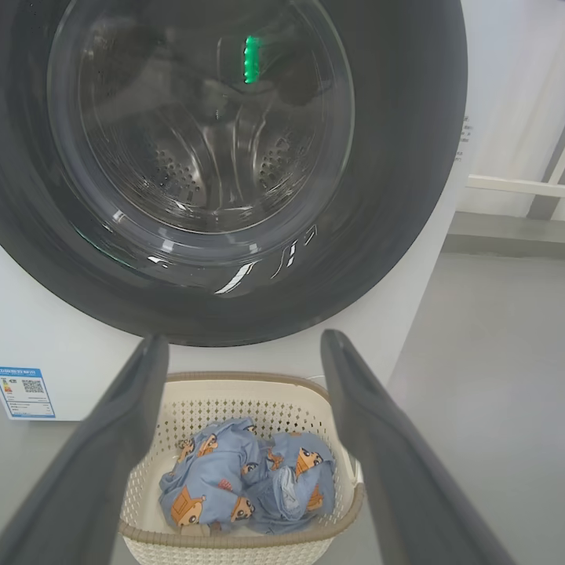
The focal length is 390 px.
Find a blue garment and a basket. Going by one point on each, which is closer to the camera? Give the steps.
Blue garment: at (292, 495), depth ≈ 45.8 cm
Basket: at (209, 397), depth ≈ 57.9 cm
Compare the depths: 45.8 < 57.9
Closer to the camera: blue garment
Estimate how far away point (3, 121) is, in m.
0.354
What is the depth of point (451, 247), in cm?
136.6
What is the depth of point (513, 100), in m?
1.255
